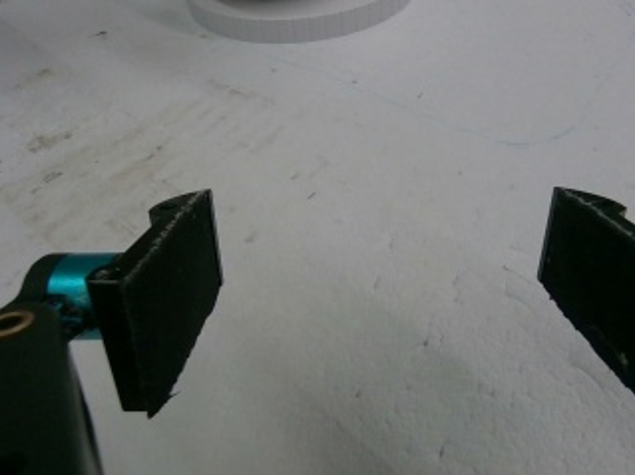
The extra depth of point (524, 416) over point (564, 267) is 29 mm.
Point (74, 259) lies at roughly 86 mm from the camera.
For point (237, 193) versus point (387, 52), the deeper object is point (387, 52).
